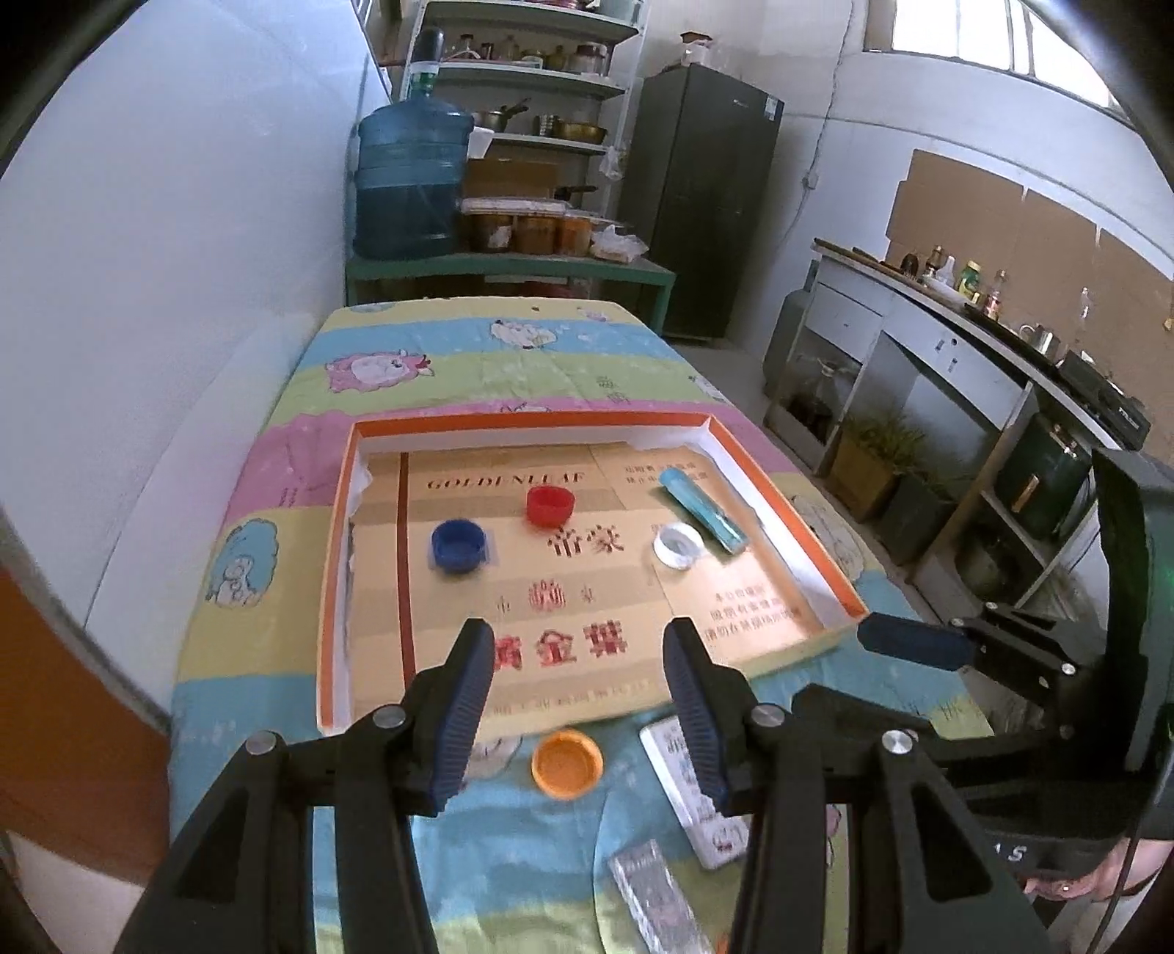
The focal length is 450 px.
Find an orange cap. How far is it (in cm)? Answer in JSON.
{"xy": [564, 763], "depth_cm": 17.5}
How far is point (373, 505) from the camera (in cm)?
27.2
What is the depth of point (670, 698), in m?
0.20
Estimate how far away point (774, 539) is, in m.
0.31
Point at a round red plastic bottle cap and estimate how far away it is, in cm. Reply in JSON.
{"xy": [548, 505], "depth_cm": 29.3}
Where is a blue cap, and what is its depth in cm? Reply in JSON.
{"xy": [458, 541], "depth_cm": 25.0}
